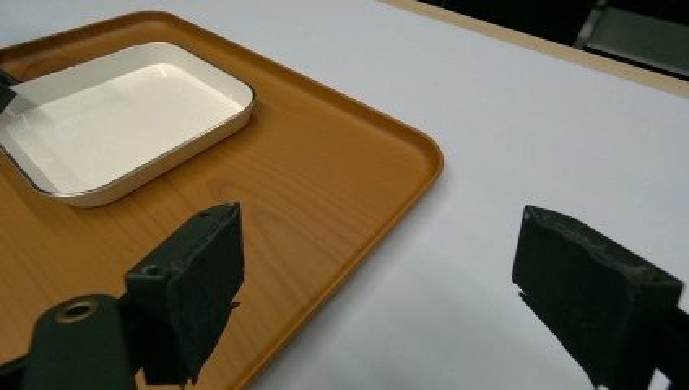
| true distance the point at x=382, y=147 to the point at x=441, y=72 | 13.6 cm. |
| camera-nearest of the point at x=441, y=72 and the point at x=543, y=238 | The point at x=543, y=238. |
| Euclidean the point at x=530, y=67–the point at x=90, y=69 | 40.3 cm. |
| direct distance the point at x=377, y=153–the point at x=273, y=21 | 25.4 cm. |
| measured depth of the point at x=530, y=67 | 35.3 cm. |
| estimated depth of the point at x=377, y=153 | 25.5 cm. |
| the point at x=90, y=69 depth from viewpoint | 29.0 cm. |
